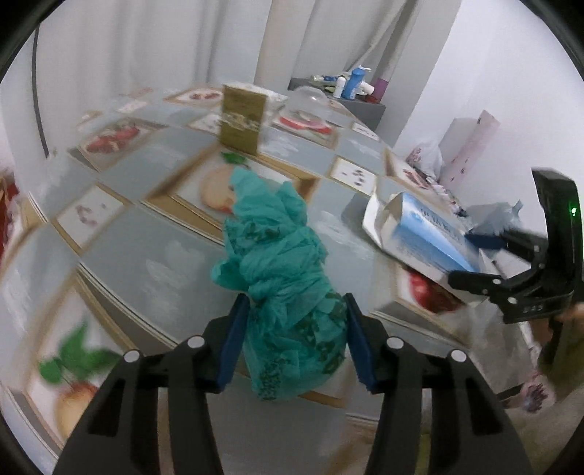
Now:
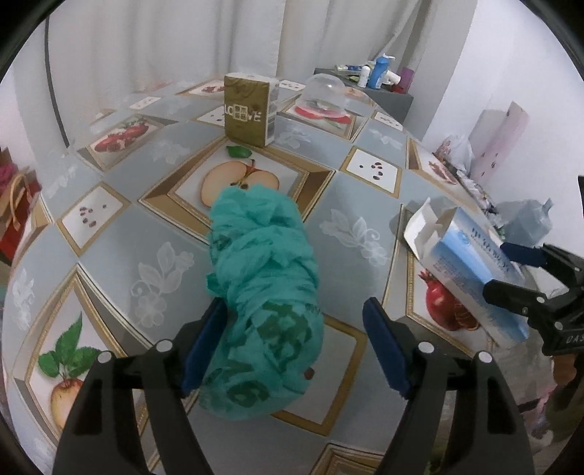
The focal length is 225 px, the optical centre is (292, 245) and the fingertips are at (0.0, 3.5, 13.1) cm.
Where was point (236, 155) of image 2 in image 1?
[231, 161]
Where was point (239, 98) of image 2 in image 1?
[237, 107]
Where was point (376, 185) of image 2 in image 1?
[358, 190]
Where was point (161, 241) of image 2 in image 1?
[168, 239]
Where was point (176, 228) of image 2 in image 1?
[183, 227]
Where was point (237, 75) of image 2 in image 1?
[235, 85]
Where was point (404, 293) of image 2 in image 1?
[390, 282]
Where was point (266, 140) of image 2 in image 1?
[257, 148]
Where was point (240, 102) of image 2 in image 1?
[237, 111]
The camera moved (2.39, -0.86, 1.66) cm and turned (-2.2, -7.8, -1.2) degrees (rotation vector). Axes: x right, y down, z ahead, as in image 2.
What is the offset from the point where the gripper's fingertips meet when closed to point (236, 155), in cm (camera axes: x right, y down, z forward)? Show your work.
Same point in image 1: (231, 161)
Lens distortion: small
Without the rotation = (231, 161) rotated by (2.2, 7.8, 1.2) degrees = (264, 152)
Shift in x = 264 − 236 = 28 px
Pixels from centre = 264 − 292 = -28 px
Depth = (focal length × move right − pixels from centre × move ahead) / shift = (225 × 2.39 − (-28) × 1.66) / 28 = (537.75 − (-46.48)) / 28 = 584.23 / 28 = 20.9 cm
Right of the camera ≈ -5.6 cm
Down from the camera ≈ -9.1 cm
From the fingertips = (right, down, depth) − fingertips = (-5.6, -9.1, 20.9) − (0.0, 3.5, 13.1) = (-5.6, -12.6, 7.8) cm
Between the fingers? no
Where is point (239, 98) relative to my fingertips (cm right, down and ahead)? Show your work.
Same point in image 1: (237, 107)
Lens distortion: noticeable, but triangulation still works here
Without the rotation = (237, 107) rotated by (2.2, 7.8, 1.2) degrees = (271, 97)
Shift in x = 271 − 239 = 32 px
Pixels from centre = 271 − 292 = -21 px
Depth = (focal length × move right − pixels from centre × move ahead) / shift = (225 × 2.39 − (-21) × 1.66) / 32 = (537.75 − (-34.86)) / 32 = 572.61 / 32 = 17.9 cm
Right of the camera ≈ -5.0 cm
Down from the camera ≈ -14.1 cm
From the fingertips = (right, down, depth) − fingertips = (-5.0, -14.1, 17.9) − (0.0, 3.5, 13.1) = (-5.0, -17.6, 4.8) cm
Between the fingers? no
